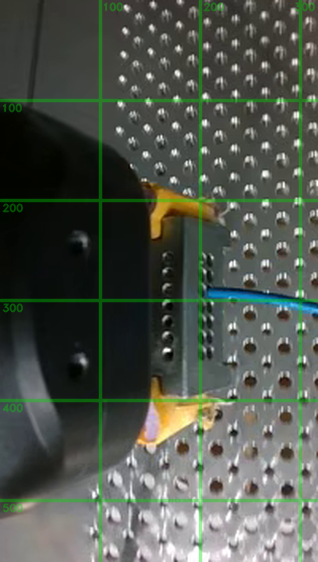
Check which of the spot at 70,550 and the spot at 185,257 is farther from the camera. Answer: spot at 70,550
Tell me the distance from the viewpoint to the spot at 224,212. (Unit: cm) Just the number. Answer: 31.1
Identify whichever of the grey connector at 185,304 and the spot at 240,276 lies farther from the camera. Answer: spot at 240,276
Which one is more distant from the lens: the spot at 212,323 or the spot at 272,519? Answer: spot at 272,519
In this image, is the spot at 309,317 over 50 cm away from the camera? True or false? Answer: False
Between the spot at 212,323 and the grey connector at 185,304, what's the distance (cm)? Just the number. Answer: 1.4
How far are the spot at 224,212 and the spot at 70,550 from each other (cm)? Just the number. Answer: 22.6
